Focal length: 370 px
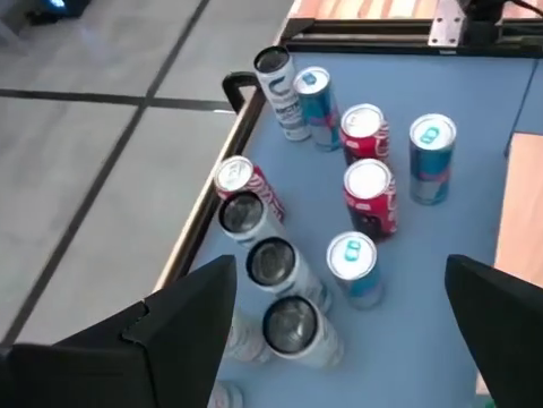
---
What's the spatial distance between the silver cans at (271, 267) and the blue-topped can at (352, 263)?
~81 millimetres
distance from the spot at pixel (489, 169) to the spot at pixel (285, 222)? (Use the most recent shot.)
~311 millimetres
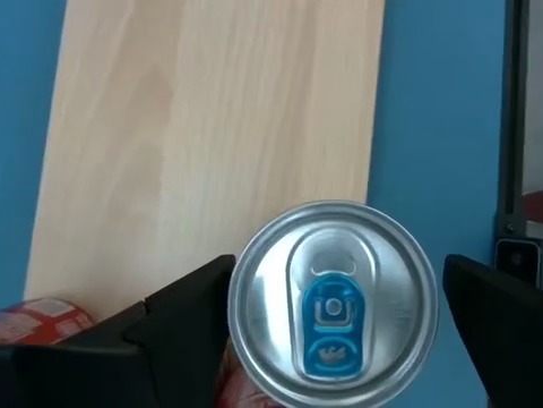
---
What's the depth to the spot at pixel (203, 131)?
~224 millimetres
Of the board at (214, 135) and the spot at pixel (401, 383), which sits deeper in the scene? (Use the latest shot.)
The board at (214, 135)
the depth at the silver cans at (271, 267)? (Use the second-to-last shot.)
~371 millimetres
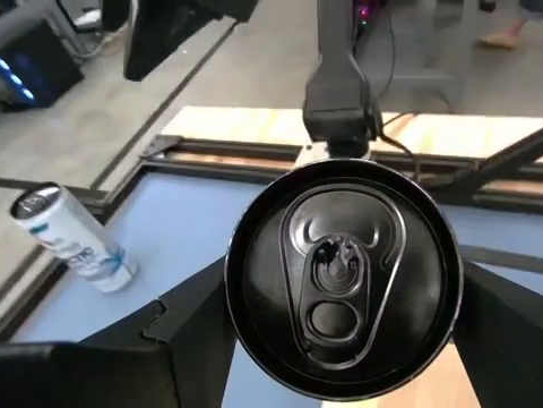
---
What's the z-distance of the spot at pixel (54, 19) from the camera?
~3143 millimetres
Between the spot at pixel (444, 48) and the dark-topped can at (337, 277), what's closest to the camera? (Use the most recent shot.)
The dark-topped can at (337, 277)
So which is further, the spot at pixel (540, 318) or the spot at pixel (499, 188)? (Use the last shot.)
The spot at pixel (499, 188)
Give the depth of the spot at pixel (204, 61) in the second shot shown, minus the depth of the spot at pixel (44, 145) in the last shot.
-2390 millimetres
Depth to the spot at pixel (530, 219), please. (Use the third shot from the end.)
~405 millimetres
